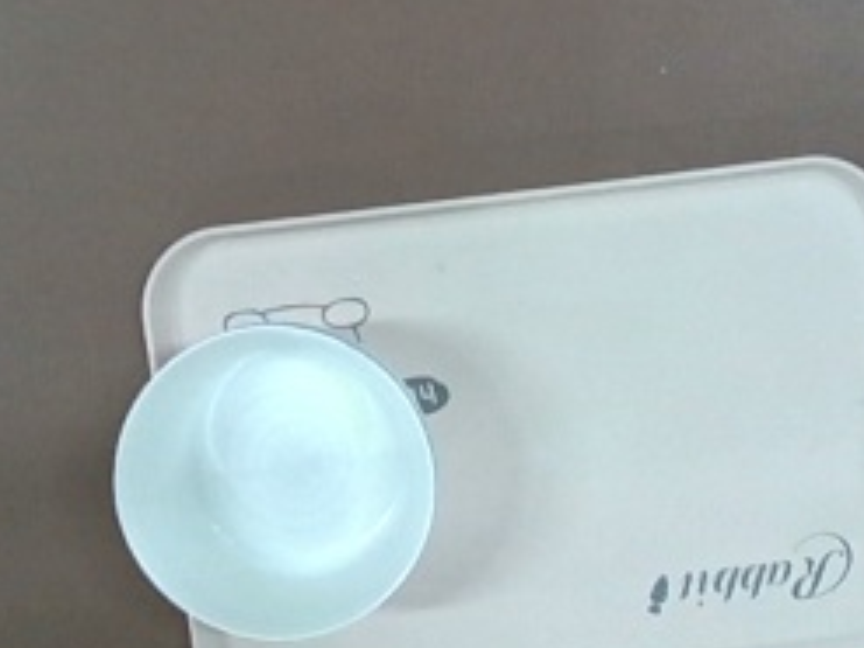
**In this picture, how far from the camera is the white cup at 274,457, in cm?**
54.0 cm

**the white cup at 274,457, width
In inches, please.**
4.6 in

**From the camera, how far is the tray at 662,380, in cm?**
55.5 cm

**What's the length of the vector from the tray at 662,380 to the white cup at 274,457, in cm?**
15.9 cm

